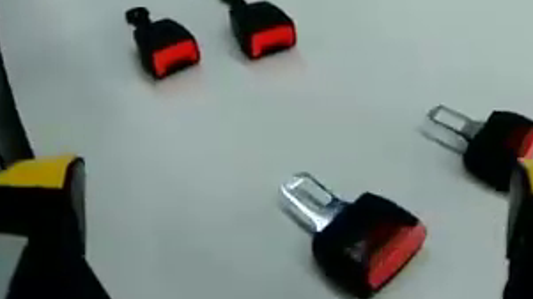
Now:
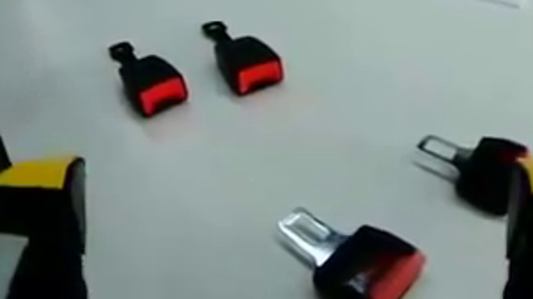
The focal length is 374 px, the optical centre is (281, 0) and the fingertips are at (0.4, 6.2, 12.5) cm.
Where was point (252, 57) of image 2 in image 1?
[266, 22]
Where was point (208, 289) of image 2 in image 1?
[207, 253]
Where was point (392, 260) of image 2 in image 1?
[393, 231]
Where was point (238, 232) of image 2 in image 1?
[241, 197]
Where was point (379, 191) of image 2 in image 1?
[386, 159]
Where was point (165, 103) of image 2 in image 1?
[177, 65]
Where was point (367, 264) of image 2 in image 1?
[367, 233]
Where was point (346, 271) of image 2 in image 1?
[345, 239]
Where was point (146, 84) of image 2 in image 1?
[159, 46]
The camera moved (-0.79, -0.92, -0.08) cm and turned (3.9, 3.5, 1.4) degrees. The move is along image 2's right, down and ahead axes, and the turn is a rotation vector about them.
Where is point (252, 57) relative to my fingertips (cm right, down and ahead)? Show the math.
Match in image 1: (266, 22)
Lens distortion: small
Corrected for the turn = (266, 22) rotated by (-3.9, -3.5, -1.4) degrees = (244, 48)
Disparity in y = 48 - 57 = -9 px, too small to triangulate
Depth by eye ≈ 34.8 cm
Right of the camera = (x - centre x) * depth / focal length = (252 - 281) * 34.8 / 374 = -2.7 cm
Down from the camera = (y - centre y) * depth / focal length = (57 - 0) * 34.8 / 374 = 5.3 cm
Offset = (right, down, depth) - fingertips = (-2.7, 5.3, 34.8) - (0.4, 6.2, 12.5) = (-3.1, -0.9, 22.3) cm
Between the fingers? no
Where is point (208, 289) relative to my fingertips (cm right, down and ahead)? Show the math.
Match in image 1: (207, 253)
Lens distortion: too large to triangulate
Depth by eye ≈ 16.5 cm
Right of the camera ≈ -4.3 cm
Down from the camera ≈ 16.7 cm
Offset = (right, down, depth) - fingertips = (-4.3, 16.7, 16.5) - (0.4, 6.2, 12.5) = (-4.7, 10.5, 4.0) cm
Between the fingers? no
